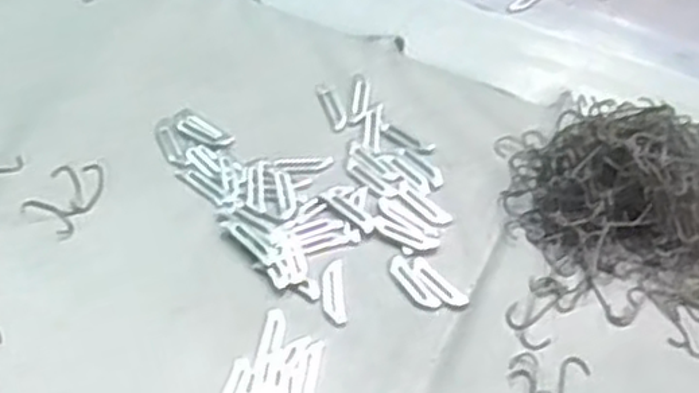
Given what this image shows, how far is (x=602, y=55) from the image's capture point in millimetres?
615

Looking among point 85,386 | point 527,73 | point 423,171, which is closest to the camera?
point 85,386

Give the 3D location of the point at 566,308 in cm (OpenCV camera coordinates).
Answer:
(12.0, 6.2, 48.9)

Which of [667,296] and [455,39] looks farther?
[455,39]

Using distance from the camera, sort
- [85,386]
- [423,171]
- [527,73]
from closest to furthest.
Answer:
[85,386], [423,171], [527,73]

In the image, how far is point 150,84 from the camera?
592mm

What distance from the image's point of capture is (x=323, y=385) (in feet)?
1.501

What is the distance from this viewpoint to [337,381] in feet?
1.507

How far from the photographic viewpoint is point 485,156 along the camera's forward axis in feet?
1.825

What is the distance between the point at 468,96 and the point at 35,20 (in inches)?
11.82

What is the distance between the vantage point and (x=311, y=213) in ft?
1.724

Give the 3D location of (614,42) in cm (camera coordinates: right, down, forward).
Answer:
(18.6, -10.8, 62.4)

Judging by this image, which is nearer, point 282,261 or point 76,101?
point 282,261

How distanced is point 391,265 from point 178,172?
0.468 feet

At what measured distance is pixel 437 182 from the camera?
541 millimetres

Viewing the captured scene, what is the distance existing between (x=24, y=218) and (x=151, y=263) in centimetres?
8.1

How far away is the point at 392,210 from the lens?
0.528m

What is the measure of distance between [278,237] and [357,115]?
0.109 m

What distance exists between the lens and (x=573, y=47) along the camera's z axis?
2.049 ft

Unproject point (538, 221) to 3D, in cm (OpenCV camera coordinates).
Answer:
(11.0, 1.4, 51.9)

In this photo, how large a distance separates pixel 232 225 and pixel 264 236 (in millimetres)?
21

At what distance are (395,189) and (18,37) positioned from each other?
283 millimetres

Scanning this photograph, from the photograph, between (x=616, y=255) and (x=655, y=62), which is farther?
(x=655, y=62)
